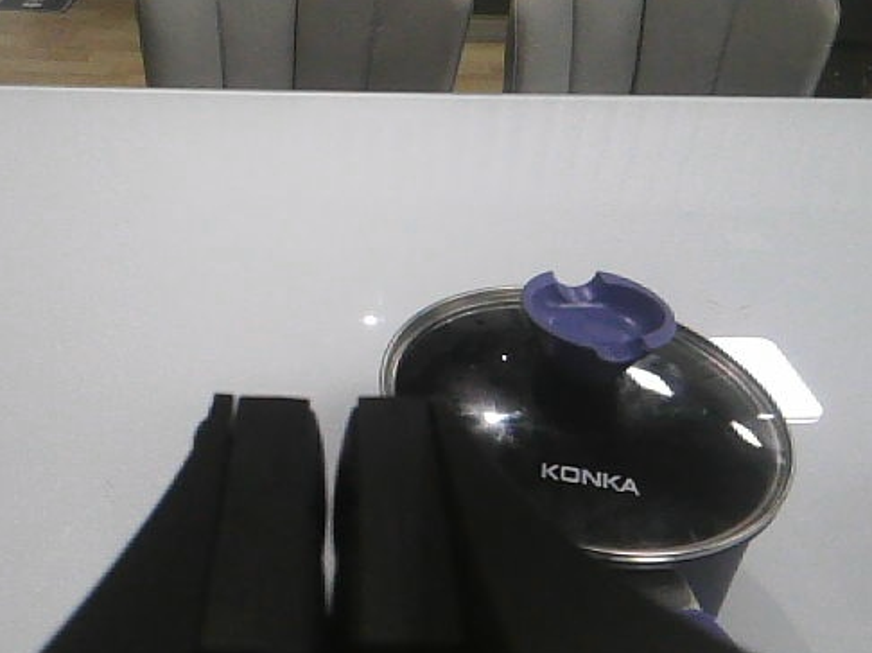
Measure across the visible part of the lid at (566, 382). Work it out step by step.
True size ≈ 17.2 cm
Endpoints: (458, 296), (757, 532)
Apparent size = √((757 - 458)² + (532 - 296)²) = 381 px
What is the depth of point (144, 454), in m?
0.467
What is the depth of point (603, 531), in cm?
31.7
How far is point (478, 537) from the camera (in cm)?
8.3
